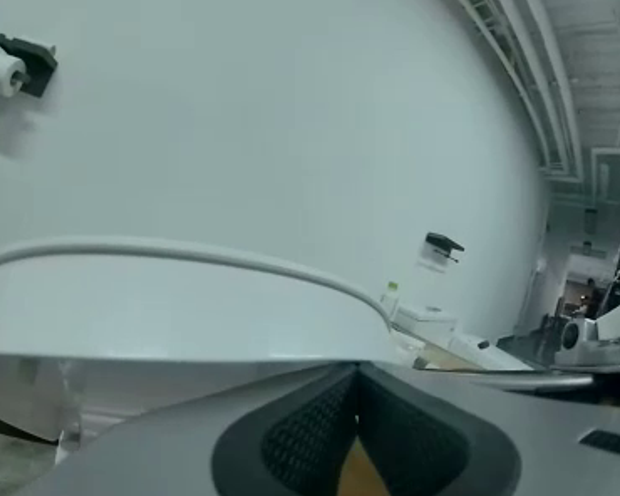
Question: Between the point at x=409, y=201 and the point at x=372, y=139, which is nearer the lens? Reply in plain English.
Answer: Looking at the point at x=372, y=139 and the point at x=409, y=201, the camera sits closer to the point at x=372, y=139.

Question: Quick one: depth of the point at x=287, y=146 (centimetres)? Reply in plain English.
Answer: The photo places the point at x=287, y=146 at a depth of 77.6 cm.

Question: Which of the point at x=451, y=327 or the point at x=563, y=386 is the shorter distance from the camera? Reply in plain English.
Answer: Of the two, the point at x=451, y=327 and the point at x=563, y=386, the one nearest the camera is the point at x=563, y=386.

Question: is the camera less than 100 cm away from the point at x=562, y=208
Answer: no

Question: From where this photo was taken, how far away is the point at x=399, y=74 (centimetres)? Reply in plain English.
Answer: In this image, the depth of the point at x=399, y=74 is roughly 93.2 cm.

